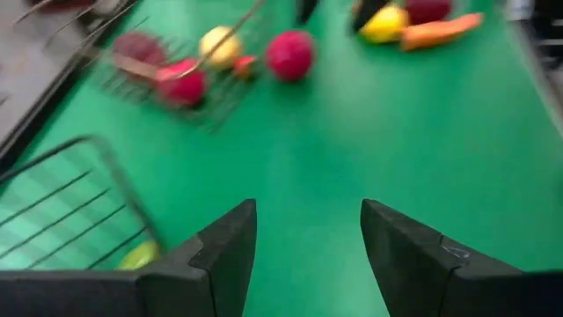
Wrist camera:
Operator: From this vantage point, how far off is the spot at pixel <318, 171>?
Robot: 34.8 centimetres
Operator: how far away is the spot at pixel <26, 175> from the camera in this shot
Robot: 37.8 centimetres
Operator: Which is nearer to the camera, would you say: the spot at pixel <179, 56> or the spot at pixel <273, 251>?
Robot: the spot at pixel <273, 251>
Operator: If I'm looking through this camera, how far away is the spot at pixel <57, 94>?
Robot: 45.1 centimetres
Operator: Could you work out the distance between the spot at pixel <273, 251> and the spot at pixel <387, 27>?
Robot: 38.0 centimetres
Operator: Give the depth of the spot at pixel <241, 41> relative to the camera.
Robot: 50.3 centimetres
